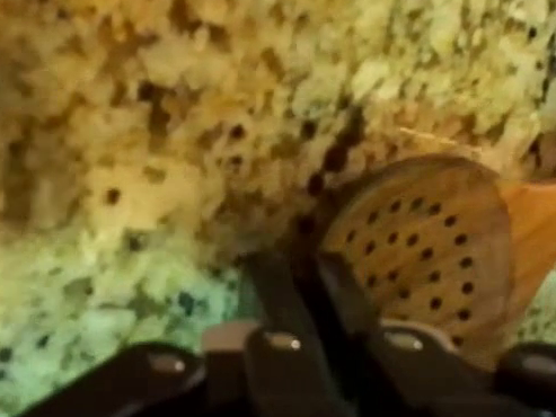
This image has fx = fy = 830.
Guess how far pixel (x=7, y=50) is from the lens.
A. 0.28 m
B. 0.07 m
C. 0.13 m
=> C
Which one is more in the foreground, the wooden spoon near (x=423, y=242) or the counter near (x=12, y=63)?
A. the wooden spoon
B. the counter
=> B
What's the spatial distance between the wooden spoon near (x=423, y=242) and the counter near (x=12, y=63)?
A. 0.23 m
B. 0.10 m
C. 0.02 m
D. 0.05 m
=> B
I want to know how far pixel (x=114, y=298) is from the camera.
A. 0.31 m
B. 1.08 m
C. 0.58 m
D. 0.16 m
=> D
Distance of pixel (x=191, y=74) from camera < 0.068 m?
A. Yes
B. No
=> B
